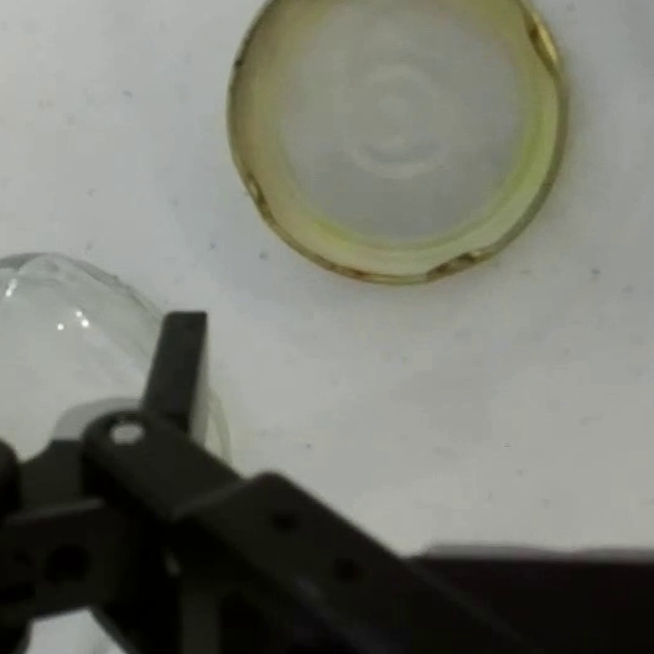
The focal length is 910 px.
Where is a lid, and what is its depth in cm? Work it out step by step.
Pixel: (398, 119)
Opposite edges: (227, 112), (565, 112)
Apparent size = 565 − 227 = 338 px
Real size ≈ 6.8 cm
Depth = focal length × real size / apparent size = 910 × 6.8 / 338 = 18.3 cm
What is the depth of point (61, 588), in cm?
11.3
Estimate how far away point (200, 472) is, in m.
0.10
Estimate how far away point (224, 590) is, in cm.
9.1
